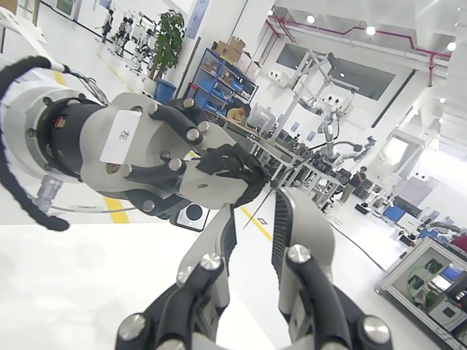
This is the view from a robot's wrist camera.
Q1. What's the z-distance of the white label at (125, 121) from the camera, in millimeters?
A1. 144 mm.

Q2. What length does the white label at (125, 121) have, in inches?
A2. 1.5 in.

